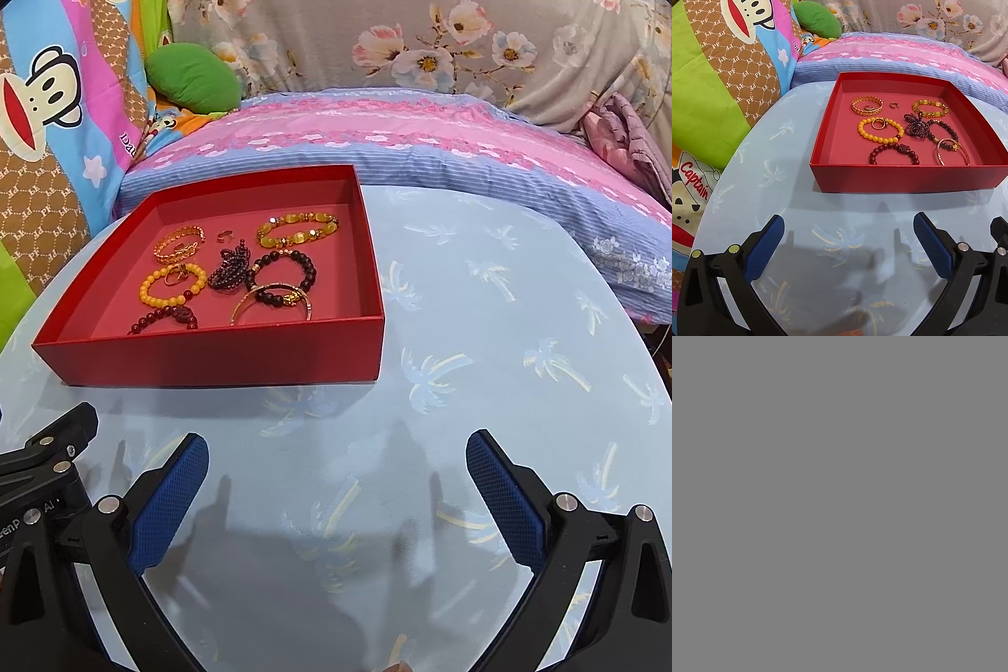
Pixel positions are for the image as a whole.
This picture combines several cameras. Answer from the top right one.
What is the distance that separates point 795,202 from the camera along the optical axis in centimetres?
17.2

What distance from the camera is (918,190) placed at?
15.3 centimetres

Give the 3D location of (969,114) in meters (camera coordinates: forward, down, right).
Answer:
(0.195, -0.094, 0.222)

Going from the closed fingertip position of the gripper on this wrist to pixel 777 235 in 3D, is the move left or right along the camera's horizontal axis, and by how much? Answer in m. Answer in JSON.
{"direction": "left", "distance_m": 0.047}

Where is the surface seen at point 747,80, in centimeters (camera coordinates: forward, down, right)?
(25.1, -17.9, -19.3)

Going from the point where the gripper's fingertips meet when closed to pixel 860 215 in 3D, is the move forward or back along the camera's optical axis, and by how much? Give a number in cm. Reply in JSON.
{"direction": "forward", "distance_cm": 2.5}

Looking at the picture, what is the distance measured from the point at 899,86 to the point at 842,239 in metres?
0.302

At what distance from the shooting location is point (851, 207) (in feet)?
0.530

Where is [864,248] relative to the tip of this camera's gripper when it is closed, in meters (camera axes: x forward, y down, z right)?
(0.004, 0.041, 0.017)

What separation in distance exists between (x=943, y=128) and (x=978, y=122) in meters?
0.066

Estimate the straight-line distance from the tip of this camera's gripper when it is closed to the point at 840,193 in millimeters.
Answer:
44

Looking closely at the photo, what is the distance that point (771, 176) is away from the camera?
0.653 feet

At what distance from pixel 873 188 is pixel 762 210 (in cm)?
13.0

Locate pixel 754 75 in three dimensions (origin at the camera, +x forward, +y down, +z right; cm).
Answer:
(26.3, -19.6, -18.4)

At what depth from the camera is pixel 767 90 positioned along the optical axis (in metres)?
0.304

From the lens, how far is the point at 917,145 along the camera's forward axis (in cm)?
20.2

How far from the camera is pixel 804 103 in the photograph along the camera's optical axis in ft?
1.014

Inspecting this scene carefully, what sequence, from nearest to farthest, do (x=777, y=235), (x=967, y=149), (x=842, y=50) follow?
(x=777, y=235) < (x=967, y=149) < (x=842, y=50)

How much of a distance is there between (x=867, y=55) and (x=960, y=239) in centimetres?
53.2

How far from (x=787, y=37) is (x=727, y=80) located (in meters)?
0.285

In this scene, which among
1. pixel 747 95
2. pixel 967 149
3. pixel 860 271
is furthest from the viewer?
pixel 747 95

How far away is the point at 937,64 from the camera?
14.72 inches

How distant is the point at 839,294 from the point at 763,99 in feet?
1.205

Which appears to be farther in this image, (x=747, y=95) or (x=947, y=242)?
(x=747, y=95)

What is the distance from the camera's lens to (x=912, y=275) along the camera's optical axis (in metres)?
0.110

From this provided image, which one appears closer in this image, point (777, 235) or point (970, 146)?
point (777, 235)

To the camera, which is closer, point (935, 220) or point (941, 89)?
point (935, 220)
